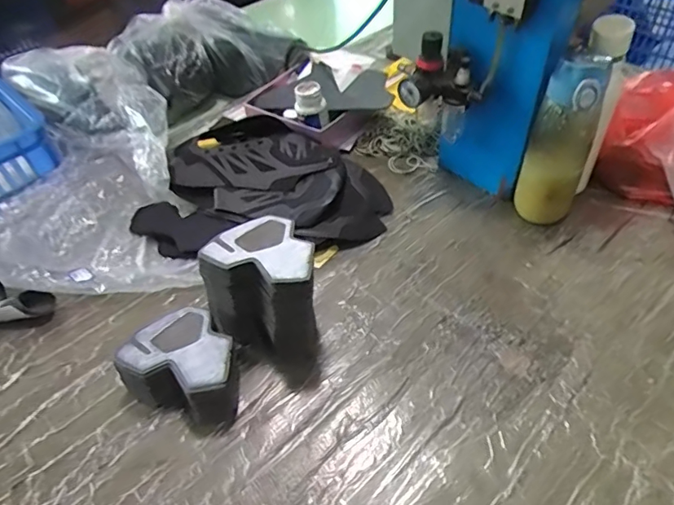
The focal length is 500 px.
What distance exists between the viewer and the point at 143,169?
0.741m

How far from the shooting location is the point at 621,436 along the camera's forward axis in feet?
1.667

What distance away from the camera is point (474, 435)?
52.0 centimetres

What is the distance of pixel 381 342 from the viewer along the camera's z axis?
604 mm

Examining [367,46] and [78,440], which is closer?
[78,440]

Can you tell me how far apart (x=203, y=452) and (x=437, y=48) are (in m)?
0.564

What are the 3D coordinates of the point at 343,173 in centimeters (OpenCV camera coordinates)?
(1.0, -11.8, 74.9)

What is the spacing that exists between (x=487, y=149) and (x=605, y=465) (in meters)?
0.428

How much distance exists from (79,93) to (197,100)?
220 millimetres

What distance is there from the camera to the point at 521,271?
0.665m

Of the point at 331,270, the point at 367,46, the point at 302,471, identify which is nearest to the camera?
the point at 302,471

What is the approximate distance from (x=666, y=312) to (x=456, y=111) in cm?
36.6

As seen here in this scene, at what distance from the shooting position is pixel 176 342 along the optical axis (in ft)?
1.790

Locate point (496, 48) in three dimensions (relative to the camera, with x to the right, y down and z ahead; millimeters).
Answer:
(195, -248, 602)

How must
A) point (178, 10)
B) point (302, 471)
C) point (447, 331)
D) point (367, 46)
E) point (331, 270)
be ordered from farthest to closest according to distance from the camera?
point (367, 46) → point (178, 10) → point (331, 270) → point (447, 331) → point (302, 471)

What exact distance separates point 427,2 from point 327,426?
1.803 feet

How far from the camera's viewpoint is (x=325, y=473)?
0.500m

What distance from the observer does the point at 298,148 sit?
77.6 cm

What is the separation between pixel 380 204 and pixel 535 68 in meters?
0.280

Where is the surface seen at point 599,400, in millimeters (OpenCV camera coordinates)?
(286, 161, 536)

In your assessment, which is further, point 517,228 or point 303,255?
point 517,228

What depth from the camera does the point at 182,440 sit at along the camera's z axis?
20.92 inches

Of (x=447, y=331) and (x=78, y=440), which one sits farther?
(x=447, y=331)
